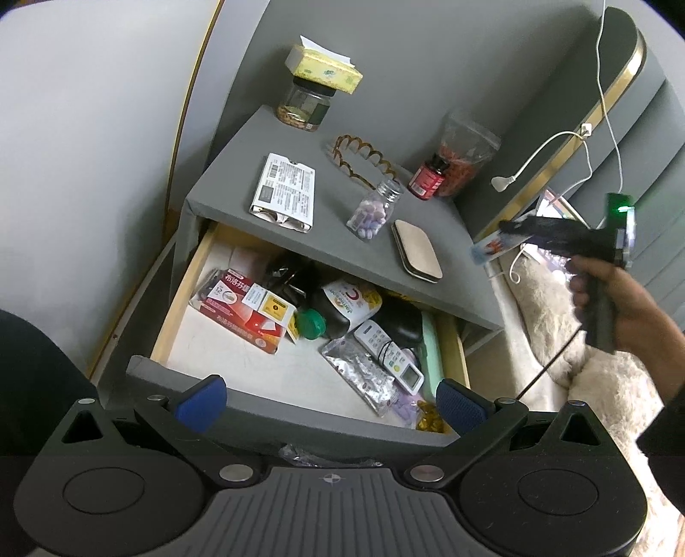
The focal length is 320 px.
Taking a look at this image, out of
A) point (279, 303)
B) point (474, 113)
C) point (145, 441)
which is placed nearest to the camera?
point (145, 441)

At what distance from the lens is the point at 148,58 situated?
10.10 inches

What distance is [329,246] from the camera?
1.213ft

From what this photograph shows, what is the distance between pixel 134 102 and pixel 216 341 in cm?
34.4

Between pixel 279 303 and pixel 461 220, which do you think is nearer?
pixel 279 303

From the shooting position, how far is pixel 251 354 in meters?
0.39

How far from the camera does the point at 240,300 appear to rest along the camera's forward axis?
1.311 ft

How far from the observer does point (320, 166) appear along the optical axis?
1.600 feet

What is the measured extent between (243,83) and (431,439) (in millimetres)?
747

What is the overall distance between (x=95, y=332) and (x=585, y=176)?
0.98 meters

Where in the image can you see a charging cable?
(530, 161)

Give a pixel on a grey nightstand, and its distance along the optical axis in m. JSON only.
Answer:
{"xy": [343, 239], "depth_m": 0.389}

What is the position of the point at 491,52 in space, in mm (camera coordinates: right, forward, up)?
(326, 469, 532)

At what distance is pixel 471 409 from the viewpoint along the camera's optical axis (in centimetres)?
9.7

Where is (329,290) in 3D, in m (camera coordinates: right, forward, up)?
(-0.016, 0.446, 0.009)

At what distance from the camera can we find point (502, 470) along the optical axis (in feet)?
0.18

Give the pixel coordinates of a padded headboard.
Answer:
[639, 146]

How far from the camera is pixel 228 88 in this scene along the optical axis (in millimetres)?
554

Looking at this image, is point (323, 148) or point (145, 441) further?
point (323, 148)

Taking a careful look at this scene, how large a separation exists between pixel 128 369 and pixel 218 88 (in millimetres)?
586
